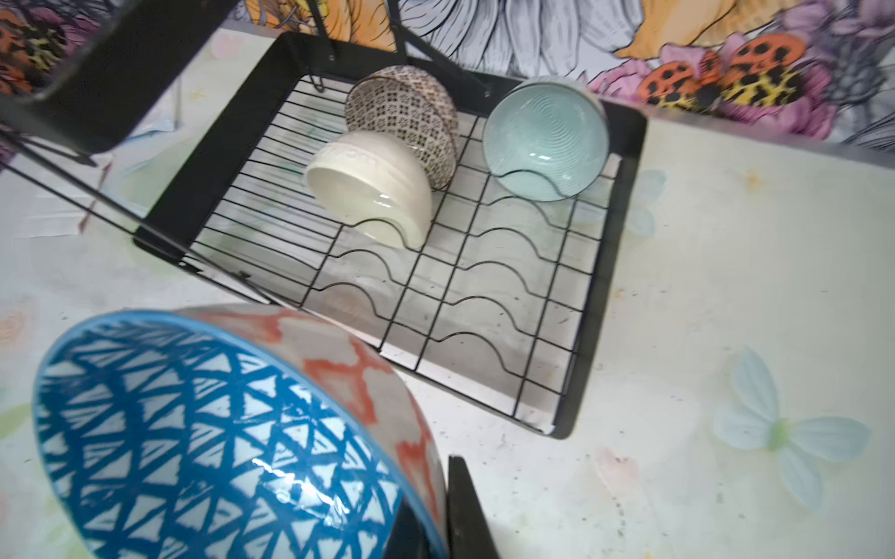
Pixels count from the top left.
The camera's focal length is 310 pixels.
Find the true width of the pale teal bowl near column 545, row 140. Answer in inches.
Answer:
That'd be about 4.4 in.
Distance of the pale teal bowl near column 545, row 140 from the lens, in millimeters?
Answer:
Looks like 304 mm.
